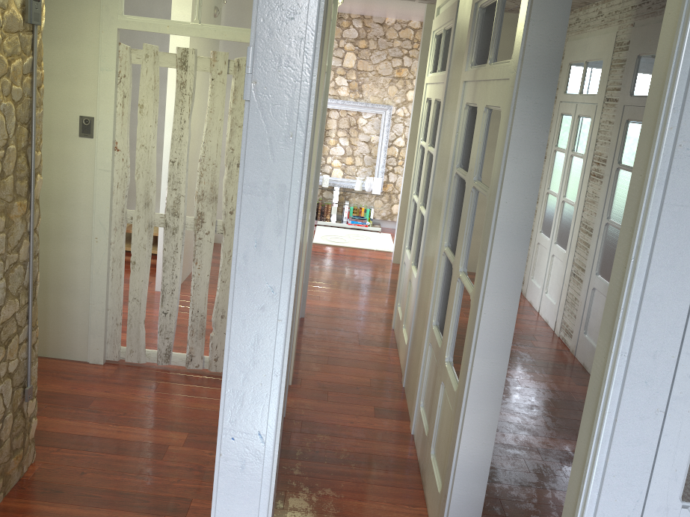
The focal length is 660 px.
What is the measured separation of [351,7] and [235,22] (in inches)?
71.9

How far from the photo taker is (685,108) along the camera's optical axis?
1.25m

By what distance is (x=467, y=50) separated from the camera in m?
3.49

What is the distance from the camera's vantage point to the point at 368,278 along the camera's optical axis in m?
7.19

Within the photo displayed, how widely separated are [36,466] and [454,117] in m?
2.86

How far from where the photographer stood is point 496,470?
3.77 metres

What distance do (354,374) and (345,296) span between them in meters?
1.76

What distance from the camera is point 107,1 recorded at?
3.85 m

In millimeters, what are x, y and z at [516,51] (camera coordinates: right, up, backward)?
(639, 775, -2450)

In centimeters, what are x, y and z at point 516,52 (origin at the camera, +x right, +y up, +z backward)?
(64, 77, -245)

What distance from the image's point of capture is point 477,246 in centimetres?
789

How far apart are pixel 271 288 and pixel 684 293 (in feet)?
2.70

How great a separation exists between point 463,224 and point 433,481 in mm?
1246

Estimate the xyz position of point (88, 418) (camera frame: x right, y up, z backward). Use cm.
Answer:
(-145, -91, -376)

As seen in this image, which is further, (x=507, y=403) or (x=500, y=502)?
(x=507, y=403)

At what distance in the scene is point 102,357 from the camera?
4.42m

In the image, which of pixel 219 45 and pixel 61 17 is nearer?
pixel 61 17

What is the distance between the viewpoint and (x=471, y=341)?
2.70m

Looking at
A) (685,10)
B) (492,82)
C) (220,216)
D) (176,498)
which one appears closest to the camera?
(685,10)

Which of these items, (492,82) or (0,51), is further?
(492,82)

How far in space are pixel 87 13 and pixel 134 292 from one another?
1.77 m

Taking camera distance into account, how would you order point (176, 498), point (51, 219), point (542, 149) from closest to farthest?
point (542, 149) → point (176, 498) → point (51, 219)

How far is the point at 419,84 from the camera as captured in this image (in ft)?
24.3
